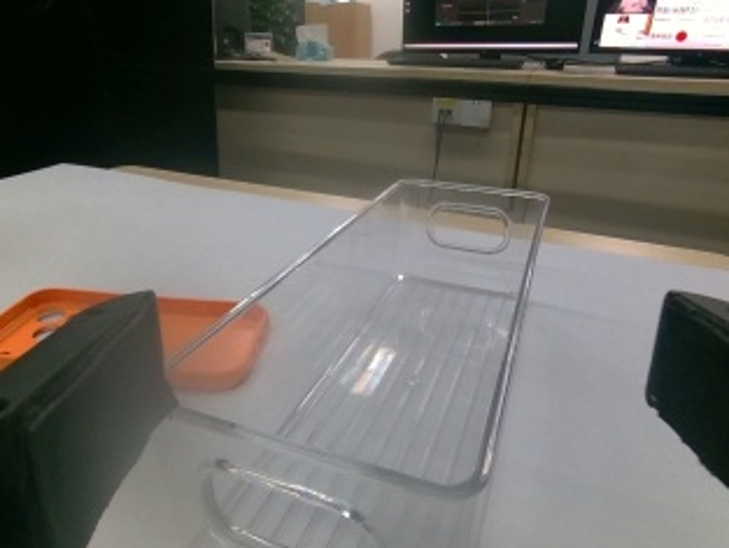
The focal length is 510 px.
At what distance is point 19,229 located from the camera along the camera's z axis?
18.25 inches

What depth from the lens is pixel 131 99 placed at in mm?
1494

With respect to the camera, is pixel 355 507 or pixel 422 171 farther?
pixel 422 171

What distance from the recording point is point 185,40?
136.1 cm

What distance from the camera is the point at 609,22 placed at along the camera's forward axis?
60.66 inches

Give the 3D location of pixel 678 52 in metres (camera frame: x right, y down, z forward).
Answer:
(0.924, -0.650, 1.488)

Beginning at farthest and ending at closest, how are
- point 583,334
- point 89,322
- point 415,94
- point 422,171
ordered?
point 422,171 → point 415,94 → point 583,334 → point 89,322

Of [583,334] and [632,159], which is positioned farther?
[632,159]

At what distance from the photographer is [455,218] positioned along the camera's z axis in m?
0.539

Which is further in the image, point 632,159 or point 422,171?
point 422,171

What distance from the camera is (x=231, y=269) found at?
389 mm

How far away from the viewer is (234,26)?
2.158 meters

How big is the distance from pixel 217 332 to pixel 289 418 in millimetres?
86

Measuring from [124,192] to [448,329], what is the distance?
436 millimetres

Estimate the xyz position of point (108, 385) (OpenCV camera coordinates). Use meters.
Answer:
(-0.037, 0.016, 0.072)

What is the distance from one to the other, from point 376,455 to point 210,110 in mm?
1385

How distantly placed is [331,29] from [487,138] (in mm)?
1023

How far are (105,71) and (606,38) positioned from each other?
60.00 inches

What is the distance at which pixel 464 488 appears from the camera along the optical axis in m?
0.112

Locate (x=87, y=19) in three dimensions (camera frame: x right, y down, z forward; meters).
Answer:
(-0.779, -0.714, 1.403)

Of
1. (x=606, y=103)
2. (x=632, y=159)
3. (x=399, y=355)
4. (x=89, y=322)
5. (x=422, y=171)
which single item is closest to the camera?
(x=89, y=322)

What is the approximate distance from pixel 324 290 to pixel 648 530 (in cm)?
16.5

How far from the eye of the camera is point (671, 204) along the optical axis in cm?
139.2
